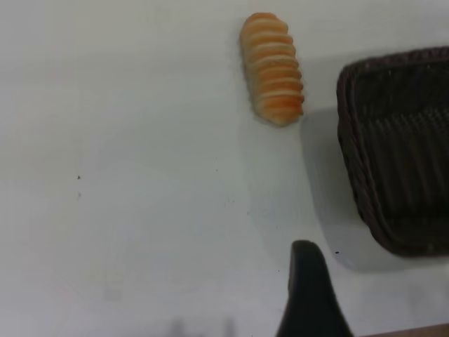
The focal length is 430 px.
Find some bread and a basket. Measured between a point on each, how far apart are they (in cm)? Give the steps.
Bread: at (273, 75), depth ≈ 49.8 cm
Basket: at (393, 96), depth ≈ 50.9 cm
Gap across the image ≈ 14.4 cm
Depth gap = 50.9 - 49.8 = 1.1 cm
Straight-line distance = √(gap across the image² + depth gap²) = √(14.4² + 1.1²) = 14.4 cm
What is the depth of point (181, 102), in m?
0.519
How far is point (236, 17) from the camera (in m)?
0.567
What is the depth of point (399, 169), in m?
0.496
